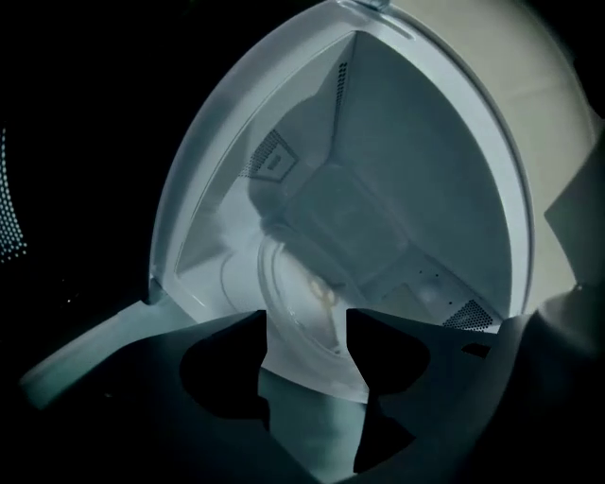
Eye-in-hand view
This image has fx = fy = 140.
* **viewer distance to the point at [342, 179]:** 27.1 cm.
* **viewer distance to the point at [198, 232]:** 7.5 cm.
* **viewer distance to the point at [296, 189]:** 27.8 cm.
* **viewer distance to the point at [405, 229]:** 26.6 cm.
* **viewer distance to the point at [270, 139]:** 11.0 cm.
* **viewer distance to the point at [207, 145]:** 4.5 cm.
